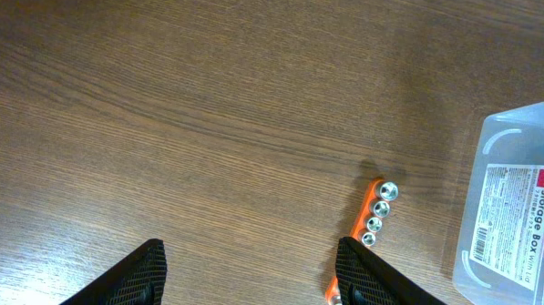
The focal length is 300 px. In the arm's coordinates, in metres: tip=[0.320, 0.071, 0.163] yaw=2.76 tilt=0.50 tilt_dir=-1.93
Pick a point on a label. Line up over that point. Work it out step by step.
Label: at (508, 231)
Where the gripper would land: (254, 194)
Gap right in the image ≈ 0.171 m
Gap up in the image ≈ -0.015 m
Image right, in the arm's axes = (cos(yaw), sin(yaw)) = (cos(2.76), sin(2.76)) = (-0.928, 0.372)
Image up, in the arm's axes = (-sin(yaw), cos(yaw)) = (-0.372, -0.928)
Move = gap right · image right + gap up · image up = 0.171 · (-0.928, 0.372) + (-0.015) · (-0.372, -0.928) = (-0.153, 0.078) m
New position = tip + move = (0.320, 0.071) + (-0.153, 0.078) = (0.167, 0.149) m
Length of the move = √((-0.153)² + 0.078²) = 0.172 m
Lined up before the move (within 0.02 m)? 0.172 ≥ 0.02, so no
